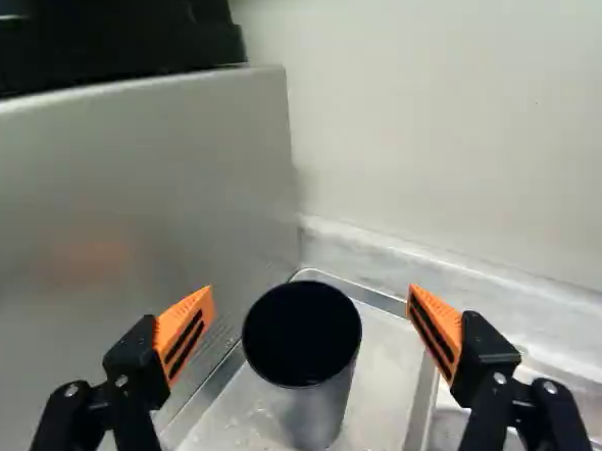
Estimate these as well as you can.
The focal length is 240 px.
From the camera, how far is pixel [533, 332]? 30.2 cm
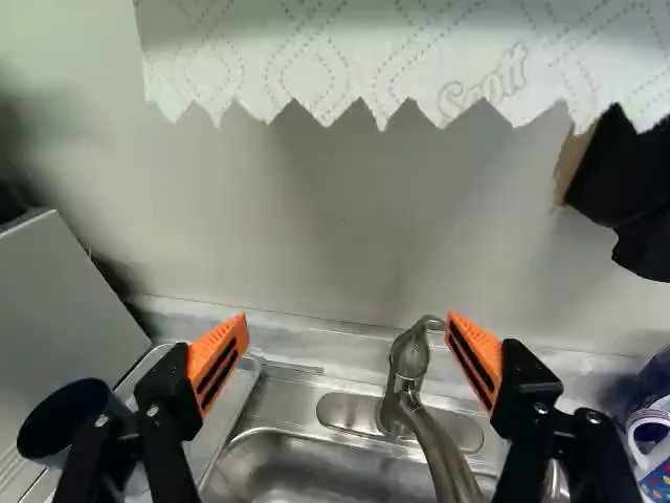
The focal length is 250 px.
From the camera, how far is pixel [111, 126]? 31.6 cm
